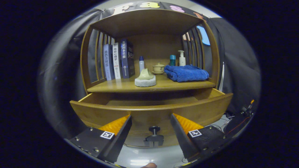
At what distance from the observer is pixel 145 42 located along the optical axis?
0.481 metres

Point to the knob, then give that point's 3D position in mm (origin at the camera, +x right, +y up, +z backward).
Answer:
(154, 129), at (8, -104, -142)

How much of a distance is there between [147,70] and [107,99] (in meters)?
0.281

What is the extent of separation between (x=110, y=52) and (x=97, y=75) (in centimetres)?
17.1

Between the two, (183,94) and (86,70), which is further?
(183,94)

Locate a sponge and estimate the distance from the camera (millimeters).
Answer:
(145, 78), 243 millimeters

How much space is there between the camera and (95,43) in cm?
44.9

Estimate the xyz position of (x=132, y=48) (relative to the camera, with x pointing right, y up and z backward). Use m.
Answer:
(-0.131, 0.306, -0.458)

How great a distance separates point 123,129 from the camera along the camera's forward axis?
89 millimetres

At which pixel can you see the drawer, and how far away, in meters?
(149, 109), 0.137 meters

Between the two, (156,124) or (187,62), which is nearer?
(156,124)

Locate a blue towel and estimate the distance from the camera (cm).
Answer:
(186, 73), 26.3 cm

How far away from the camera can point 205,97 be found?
0.907 feet

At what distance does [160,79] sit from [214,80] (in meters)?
0.249

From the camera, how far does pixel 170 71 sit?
330mm

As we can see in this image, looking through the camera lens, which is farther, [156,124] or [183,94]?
[183,94]

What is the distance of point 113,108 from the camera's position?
0.458ft

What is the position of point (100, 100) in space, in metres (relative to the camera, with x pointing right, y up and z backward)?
(-0.236, -0.068, -0.298)

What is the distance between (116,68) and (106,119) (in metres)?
0.337

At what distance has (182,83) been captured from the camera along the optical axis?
267 millimetres

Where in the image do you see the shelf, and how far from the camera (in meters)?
(121,87), 0.253 meters

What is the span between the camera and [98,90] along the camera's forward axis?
24.1cm
